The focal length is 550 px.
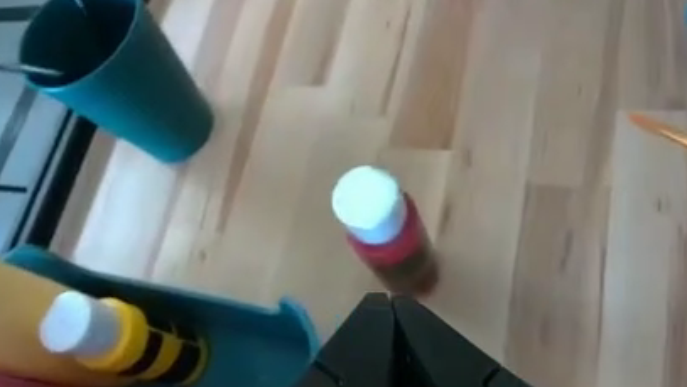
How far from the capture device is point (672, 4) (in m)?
0.328

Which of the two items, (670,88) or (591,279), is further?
(670,88)

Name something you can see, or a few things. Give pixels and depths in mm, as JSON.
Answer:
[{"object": "red white-capped paint bottle", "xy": [382, 230], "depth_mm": 219}]

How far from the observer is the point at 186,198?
373mm

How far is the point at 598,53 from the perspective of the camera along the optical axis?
0.328 meters

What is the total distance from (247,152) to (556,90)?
199 millimetres

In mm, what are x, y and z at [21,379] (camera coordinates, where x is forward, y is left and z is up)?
(260, 159, -91)

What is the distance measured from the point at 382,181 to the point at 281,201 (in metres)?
0.142

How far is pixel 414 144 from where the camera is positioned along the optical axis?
0.338m

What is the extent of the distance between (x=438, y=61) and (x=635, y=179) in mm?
140

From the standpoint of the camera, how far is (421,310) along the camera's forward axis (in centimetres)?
9.6

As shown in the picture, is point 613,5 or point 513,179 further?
point 613,5

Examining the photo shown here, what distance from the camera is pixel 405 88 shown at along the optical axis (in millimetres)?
359

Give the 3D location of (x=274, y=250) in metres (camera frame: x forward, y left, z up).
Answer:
(0.335, 0.043, -0.036)

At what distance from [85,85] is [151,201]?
0.353 feet

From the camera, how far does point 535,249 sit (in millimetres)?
288

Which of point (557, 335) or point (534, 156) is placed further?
point (534, 156)

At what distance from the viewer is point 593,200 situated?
0.955 ft
